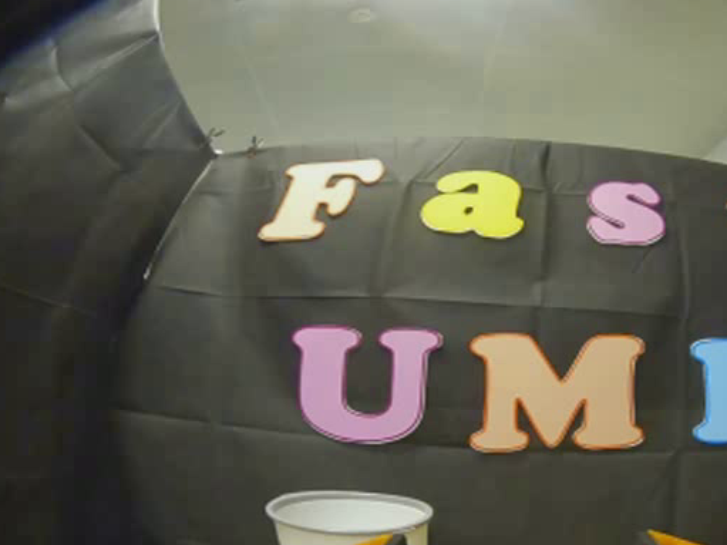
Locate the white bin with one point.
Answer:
[346,517]

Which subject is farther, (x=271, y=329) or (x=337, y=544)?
(x=271, y=329)

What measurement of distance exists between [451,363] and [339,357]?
0.174 m

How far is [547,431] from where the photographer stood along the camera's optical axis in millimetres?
573

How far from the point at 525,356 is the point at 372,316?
0.244 metres

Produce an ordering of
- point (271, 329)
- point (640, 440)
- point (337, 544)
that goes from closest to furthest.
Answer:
point (337, 544), point (640, 440), point (271, 329)

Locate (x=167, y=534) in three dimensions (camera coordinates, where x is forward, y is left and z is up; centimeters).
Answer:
(67.7, 42.7, -49.9)

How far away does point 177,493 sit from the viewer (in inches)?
27.30

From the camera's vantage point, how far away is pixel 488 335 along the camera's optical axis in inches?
25.36

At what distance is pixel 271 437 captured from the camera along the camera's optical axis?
0.678m

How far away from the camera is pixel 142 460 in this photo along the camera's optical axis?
28.77 inches

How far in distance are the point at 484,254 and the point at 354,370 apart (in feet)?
0.932

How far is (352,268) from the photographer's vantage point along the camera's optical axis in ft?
2.422

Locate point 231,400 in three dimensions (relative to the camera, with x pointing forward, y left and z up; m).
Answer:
(0.717, 0.233, -0.222)

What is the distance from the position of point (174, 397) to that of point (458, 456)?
0.513 m

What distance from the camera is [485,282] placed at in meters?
0.673

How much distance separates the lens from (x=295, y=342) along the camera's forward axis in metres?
0.720
